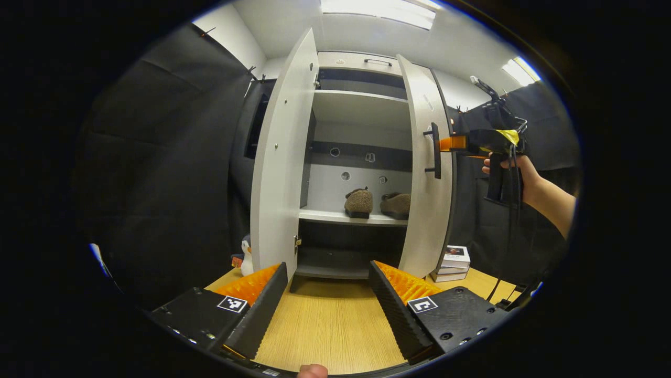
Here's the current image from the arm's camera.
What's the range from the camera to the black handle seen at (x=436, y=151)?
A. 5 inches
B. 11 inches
B.
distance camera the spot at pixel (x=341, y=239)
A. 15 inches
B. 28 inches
B.
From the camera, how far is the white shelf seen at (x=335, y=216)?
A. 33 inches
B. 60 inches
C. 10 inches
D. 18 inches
D.
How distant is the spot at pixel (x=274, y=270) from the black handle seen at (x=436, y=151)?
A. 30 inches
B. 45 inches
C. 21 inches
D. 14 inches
D.
